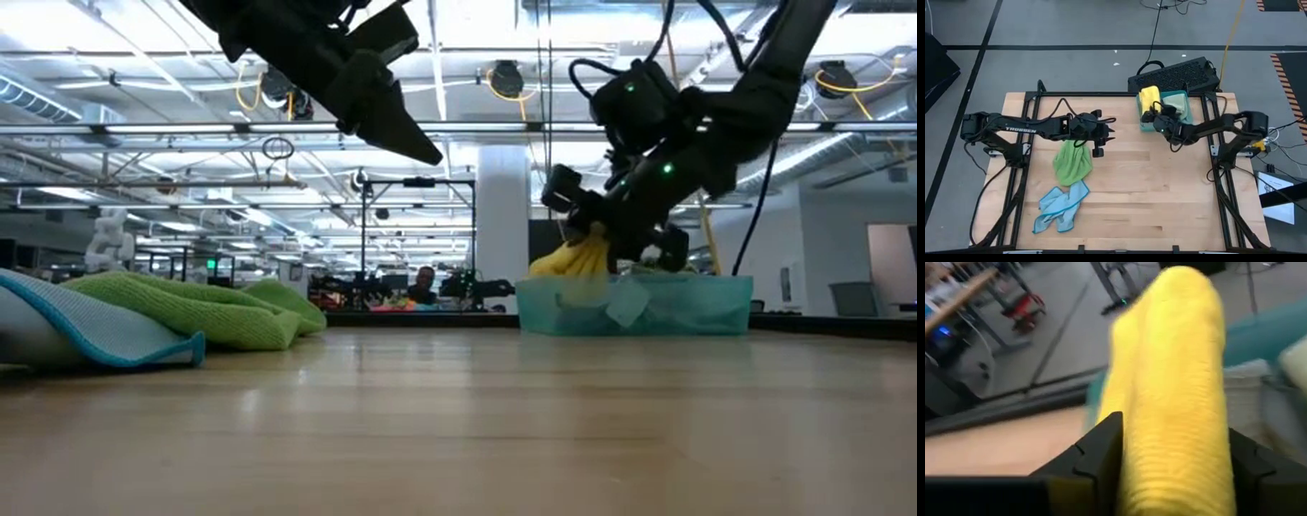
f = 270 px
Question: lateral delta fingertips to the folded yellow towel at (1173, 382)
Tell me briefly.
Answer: 0.3 centimeters to the right or so.

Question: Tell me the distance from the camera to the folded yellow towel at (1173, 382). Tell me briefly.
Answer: Approximately 8.4 centimeters.

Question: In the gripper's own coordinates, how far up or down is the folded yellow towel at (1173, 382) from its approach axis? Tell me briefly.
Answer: Shift 2.4 centimeters up to line up.

